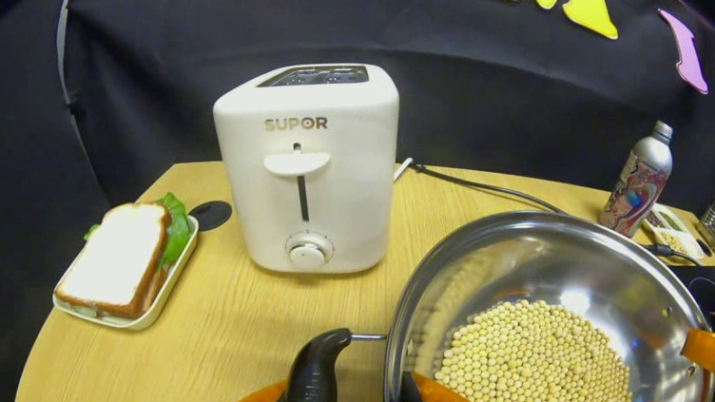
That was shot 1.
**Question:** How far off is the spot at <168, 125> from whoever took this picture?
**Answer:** Maybe 0.430 metres.

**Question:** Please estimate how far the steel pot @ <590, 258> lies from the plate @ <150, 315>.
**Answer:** Roughly 0.337 metres.

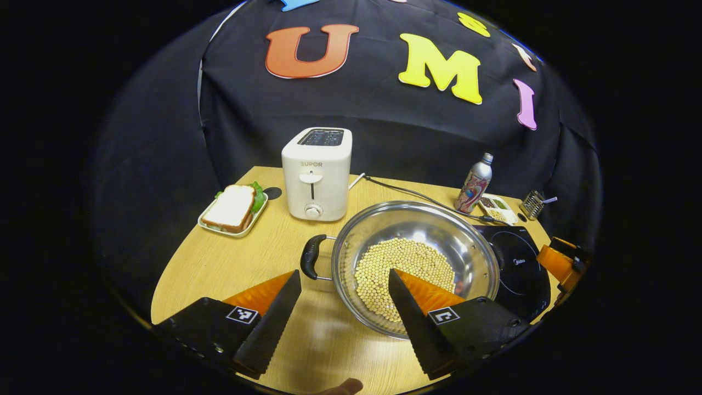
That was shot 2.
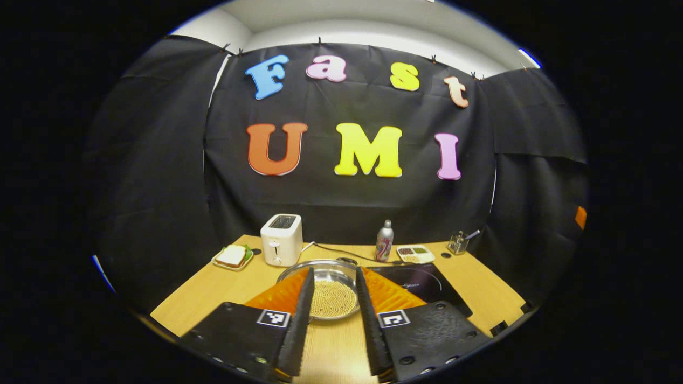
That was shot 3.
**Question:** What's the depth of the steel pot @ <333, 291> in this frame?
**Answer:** Close to 0.407 metres.

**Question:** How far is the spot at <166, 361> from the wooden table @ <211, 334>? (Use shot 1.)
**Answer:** Roughly 0.042 metres in a straight line.

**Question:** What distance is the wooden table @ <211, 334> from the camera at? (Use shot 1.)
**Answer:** Roughly 0.175 metres from the viewpoint.

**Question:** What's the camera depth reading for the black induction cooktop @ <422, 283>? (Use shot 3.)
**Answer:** Estimated at 0.391 metres.

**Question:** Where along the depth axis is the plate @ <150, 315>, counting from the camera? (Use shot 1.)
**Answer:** I'd say 0.170 metres.

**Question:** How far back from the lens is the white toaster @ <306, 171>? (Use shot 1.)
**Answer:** Close to 0.166 metres.

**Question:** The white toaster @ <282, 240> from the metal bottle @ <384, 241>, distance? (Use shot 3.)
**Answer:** I'd say 0.349 metres.

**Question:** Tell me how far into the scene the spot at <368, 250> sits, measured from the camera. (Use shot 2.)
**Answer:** The depth is 0.280 metres.

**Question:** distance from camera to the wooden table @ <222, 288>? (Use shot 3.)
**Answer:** Around 0.338 metres.

